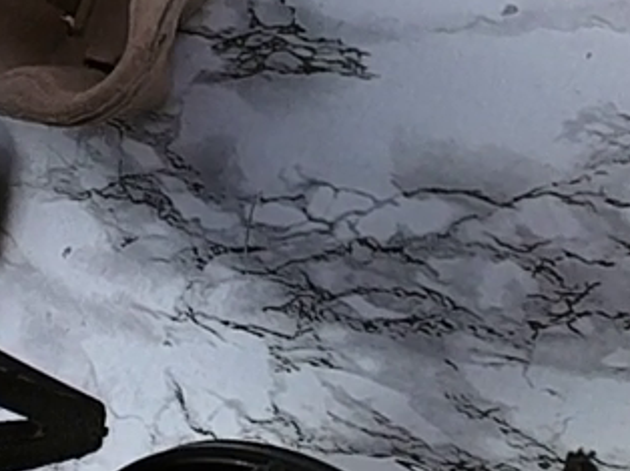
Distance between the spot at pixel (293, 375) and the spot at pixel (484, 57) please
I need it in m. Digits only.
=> 0.13
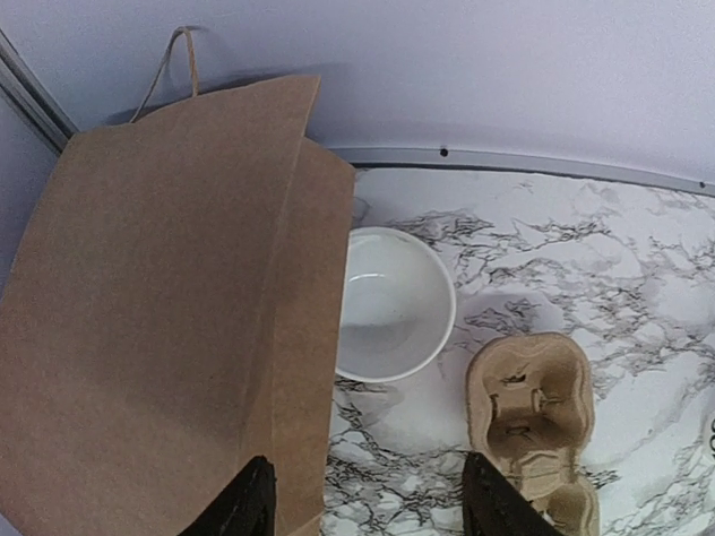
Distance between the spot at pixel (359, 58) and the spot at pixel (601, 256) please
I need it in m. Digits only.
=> 0.31
